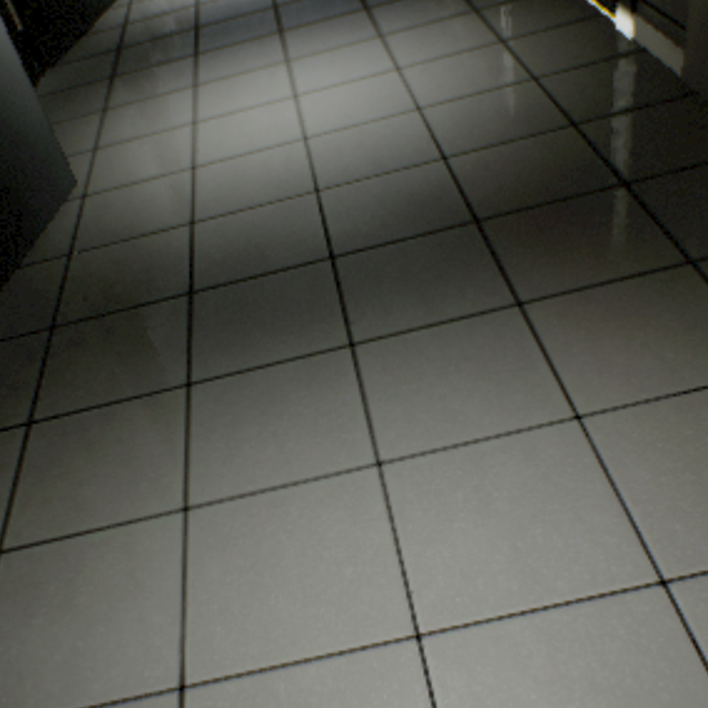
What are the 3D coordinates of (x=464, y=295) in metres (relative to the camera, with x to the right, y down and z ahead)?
(0.33, -0.16, 2.45)

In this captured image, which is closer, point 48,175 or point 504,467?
point 504,467

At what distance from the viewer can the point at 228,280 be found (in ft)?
9.14

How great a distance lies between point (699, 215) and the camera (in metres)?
2.53

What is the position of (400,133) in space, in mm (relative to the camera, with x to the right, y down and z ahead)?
(184, -889, 3407)

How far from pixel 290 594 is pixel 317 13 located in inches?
158

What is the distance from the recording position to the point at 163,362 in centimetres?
248

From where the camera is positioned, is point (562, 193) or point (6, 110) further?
point (6, 110)

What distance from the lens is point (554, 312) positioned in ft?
7.56

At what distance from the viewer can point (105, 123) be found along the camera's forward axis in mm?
4199

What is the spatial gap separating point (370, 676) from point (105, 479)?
38.1 inches

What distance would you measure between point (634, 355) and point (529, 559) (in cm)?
70

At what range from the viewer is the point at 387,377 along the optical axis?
2224mm

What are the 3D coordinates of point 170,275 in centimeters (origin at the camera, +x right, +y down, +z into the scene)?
(-66, -27, 289)

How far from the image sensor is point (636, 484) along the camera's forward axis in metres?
1.78

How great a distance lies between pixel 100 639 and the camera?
1712mm

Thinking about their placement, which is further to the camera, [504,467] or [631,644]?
[504,467]

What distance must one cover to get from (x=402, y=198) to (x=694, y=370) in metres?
1.32

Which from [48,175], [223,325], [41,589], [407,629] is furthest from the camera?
[48,175]

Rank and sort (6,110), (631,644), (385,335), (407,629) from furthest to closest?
(6,110), (385,335), (407,629), (631,644)

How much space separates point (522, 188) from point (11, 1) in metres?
3.49

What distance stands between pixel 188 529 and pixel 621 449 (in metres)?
1.05

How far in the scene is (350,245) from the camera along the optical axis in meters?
2.80
